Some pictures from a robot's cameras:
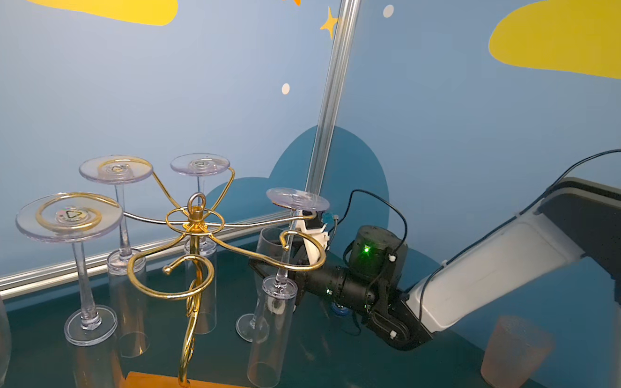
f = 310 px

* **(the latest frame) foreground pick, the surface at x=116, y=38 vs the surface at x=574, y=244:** the surface at x=574, y=244
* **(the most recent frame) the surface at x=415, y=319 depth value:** 436 mm
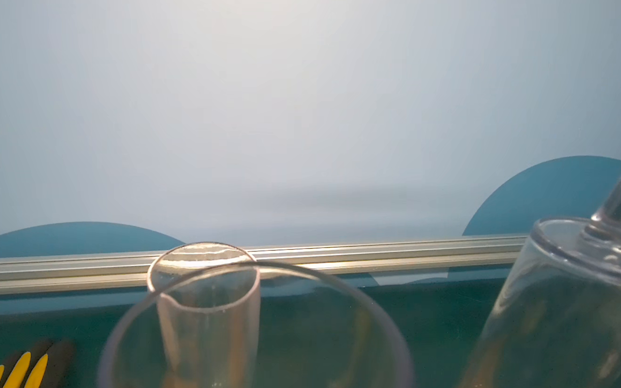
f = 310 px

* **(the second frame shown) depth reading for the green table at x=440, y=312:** 477 mm
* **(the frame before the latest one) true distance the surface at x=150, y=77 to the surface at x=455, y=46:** 613 mm
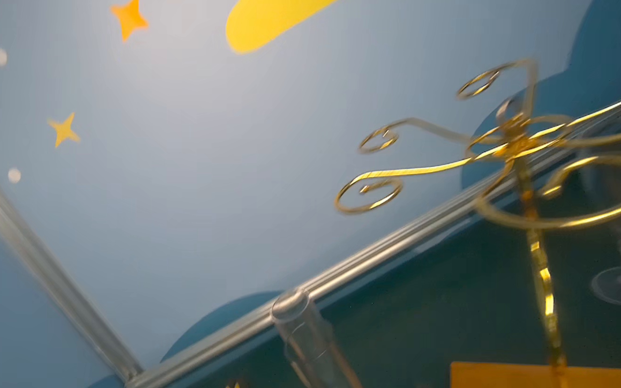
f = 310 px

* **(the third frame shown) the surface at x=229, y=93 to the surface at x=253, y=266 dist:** 309 mm
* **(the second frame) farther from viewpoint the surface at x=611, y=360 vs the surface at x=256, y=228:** the surface at x=256, y=228
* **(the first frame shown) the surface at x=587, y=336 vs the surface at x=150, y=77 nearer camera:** the surface at x=150, y=77
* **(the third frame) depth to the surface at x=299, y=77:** 573 mm
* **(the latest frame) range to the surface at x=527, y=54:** 703 mm
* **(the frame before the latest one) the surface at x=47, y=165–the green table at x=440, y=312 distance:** 534 mm
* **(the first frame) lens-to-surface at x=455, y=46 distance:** 742 mm
